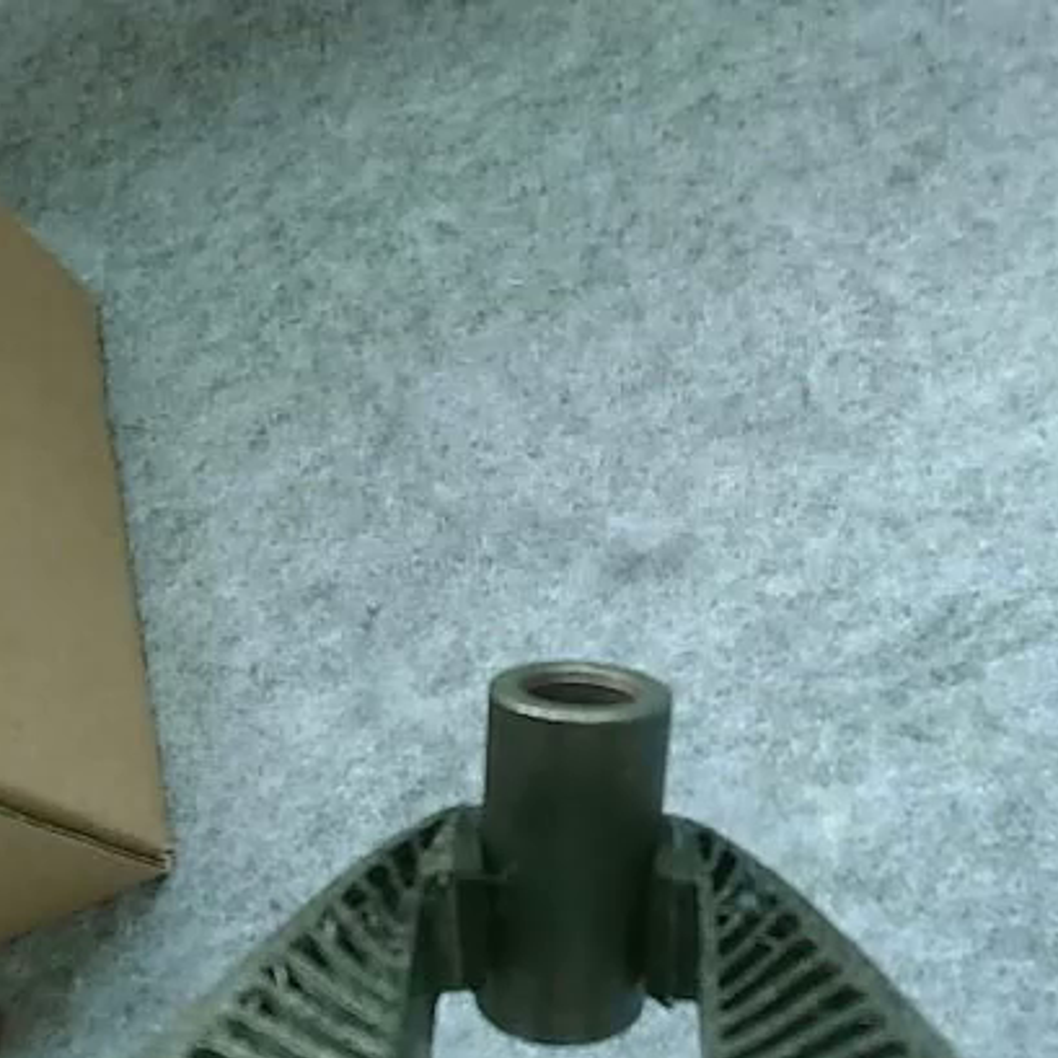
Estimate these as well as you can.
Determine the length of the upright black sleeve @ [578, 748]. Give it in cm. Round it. 4 cm.
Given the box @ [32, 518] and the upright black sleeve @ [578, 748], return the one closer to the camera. The upright black sleeve.
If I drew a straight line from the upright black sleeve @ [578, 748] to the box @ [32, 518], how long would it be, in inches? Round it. 6 in.
